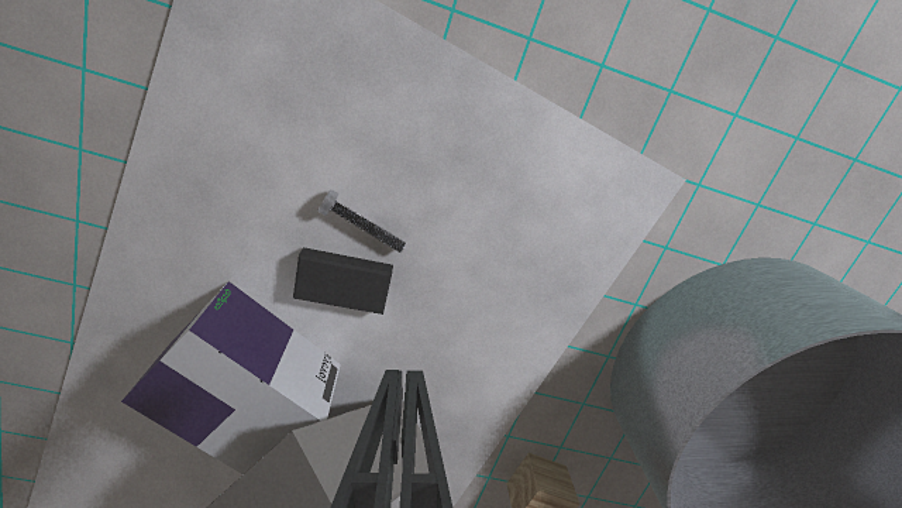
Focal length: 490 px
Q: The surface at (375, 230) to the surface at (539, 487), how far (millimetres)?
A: 164 mm
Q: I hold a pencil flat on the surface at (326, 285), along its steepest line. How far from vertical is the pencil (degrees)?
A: 90 degrees
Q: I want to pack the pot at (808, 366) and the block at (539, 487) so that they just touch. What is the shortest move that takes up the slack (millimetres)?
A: 40 mm
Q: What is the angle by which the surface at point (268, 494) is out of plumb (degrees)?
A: 51 degrees
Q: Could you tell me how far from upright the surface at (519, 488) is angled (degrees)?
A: 0 degrees
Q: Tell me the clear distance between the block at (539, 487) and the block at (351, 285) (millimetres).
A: 128 mm
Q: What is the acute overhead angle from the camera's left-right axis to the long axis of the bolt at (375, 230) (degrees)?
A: 35 degrees
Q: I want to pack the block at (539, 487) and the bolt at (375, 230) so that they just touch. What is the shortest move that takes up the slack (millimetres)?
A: 148 mm
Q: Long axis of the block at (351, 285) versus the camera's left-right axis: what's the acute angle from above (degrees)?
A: 14 degrees
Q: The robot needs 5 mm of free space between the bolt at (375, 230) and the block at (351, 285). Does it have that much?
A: yes
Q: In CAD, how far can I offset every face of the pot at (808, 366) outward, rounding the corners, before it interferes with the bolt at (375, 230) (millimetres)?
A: 127 mm
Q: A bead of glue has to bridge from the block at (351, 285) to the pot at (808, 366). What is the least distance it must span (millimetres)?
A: 126 mm
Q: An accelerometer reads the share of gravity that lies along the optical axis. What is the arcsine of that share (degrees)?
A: 67 degrees
